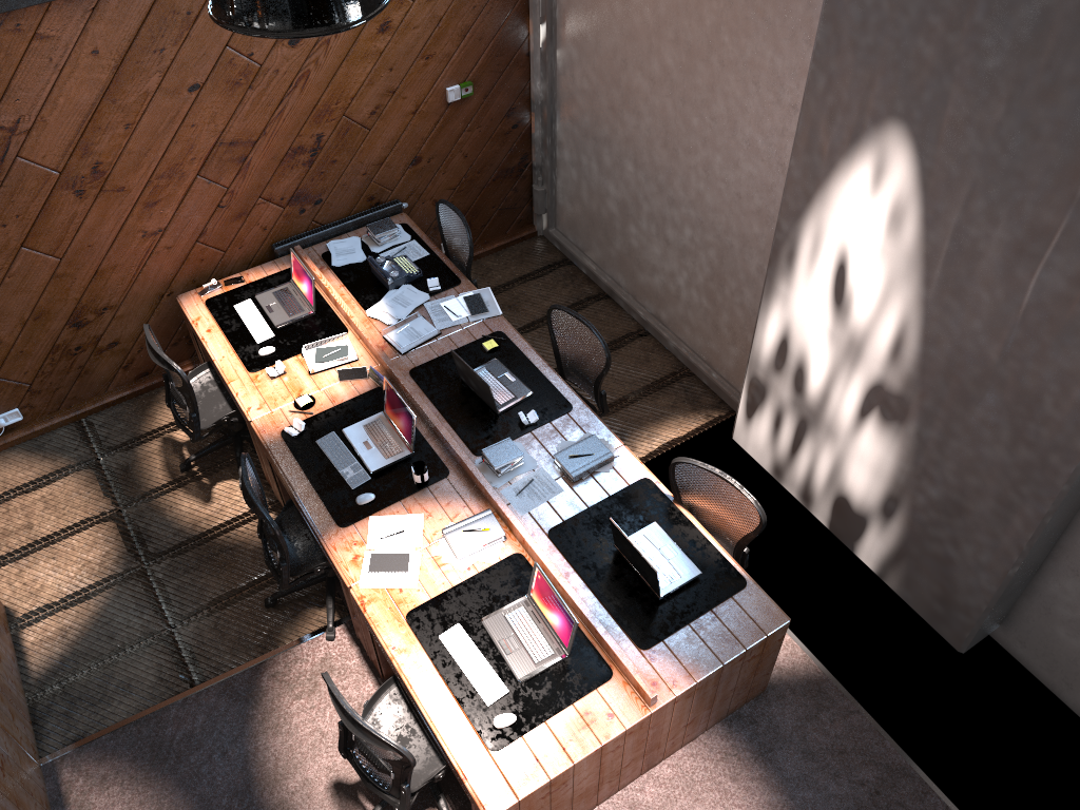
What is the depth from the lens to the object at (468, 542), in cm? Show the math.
Opposite edges: (432, 554), (492, 511)
Actual size across the line of sight ≈ 38.5 cm
Apparent size = √((492 − 432)² + (554 − 511)²) = 74 px
Focal length ≈ 940 px
Depth = focal length × actual size / apparent size = 940 × 38.5 / 74 = 489.1 cm
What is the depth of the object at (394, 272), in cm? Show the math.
Opposite edges: (372, 271), (421, 271)
Actual size across the line of sight ≈ 33.5 cm
Apparent size = 421 − 372 = 49 px
Depth = focal length × actual size / apparent size = 940 × 33.5 / 49 = 642.7 cm
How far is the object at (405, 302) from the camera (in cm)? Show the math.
Opposite edges: (386, 311), (417, 288)
Actual size across the line of sight ≈ 25.5 cm
Apparent size = √((417 − 386)² + (311 − 288)²) = 39 px
Depth = focal length × actual size / apparent size = 940 × 25.5 / 39 = 614.6 cm
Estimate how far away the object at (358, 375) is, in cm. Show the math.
Opposite edges: (337, 371), (384, 378)
Actual size across the line of sight ≈ 29.0 cm
Apparent size = √((384 − 337)² + (378 − 371)²) = 48 px
Depth = focal length × actual size / apparent size = 940 × 29.0 / 48 = 567.9 cm
